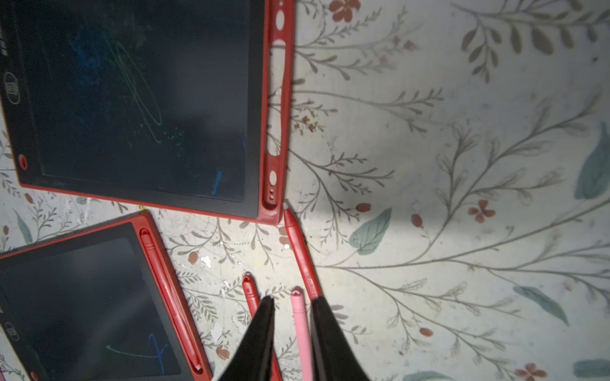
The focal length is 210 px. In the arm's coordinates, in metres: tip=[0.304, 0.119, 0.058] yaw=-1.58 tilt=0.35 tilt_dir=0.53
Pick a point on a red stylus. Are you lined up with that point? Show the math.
Red stylus: pixel (251, 297)
Where the gripper would land: (310, 256)
Offset right in the picture ≈ -0.043 m
Offset up in the picture ≈ -0.032 m
Picture right, in the arm's axes = (cos(yaw), sin(yaw)) = (cos(-1.58), sin(-1.58)) = (-0.009, -1.000)
Picture up, in the arm's axes = (-sin(yaw), cos(yaw)) = (1.000, -0.009)
Move = offset right * picture right + offset up * picture up = -0.043 * (-0.009, -1.000) + (-0.032) * (1.000, -0.009) = (-0.032, 0.043) m
Target = tip + move = (0.304, 0.119) + (-0.032, 0.043) = (0.272, 0.162) m
Distance to move = sqrt((-0.032)^2 + 0.043^2) = 0.054 m
Lined up (within 0.02 m)? 0.054 >= 0.02, so no
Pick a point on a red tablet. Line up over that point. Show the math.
Red tablet: pixel (96, 319)
Where the gripper would land: (310, 256)
Offset right in the picture ≈ -0.190 m
Offset up in the picture ≈ -0.077 m
Picture right, in the arm's axes = (cos(yaw), sin(yaw)) = (cos(-1.58), sin(-1.58)) = (-0.009, -1.000)
Picture up, in the arm's axes = (-sin(yaw), cos(yaw)) = (1.000, -0.009)
Move = offset right * picture right + offset up * picture up = -0.190 * (-0.009, -1.000) + (-0.077) * (1.000, -0.009) = (-0.075, 0.191) m
Target = tip + move = (0.304, 0.119) + (-0.075, 0.191) = (0.229, 0.310) m
Distance to move = sqrt((-0.075)^2 + 0.191^2) = 0.205 m
Lined up to begin with (within 0.02 m)? 0.205 >= 0.02, so no
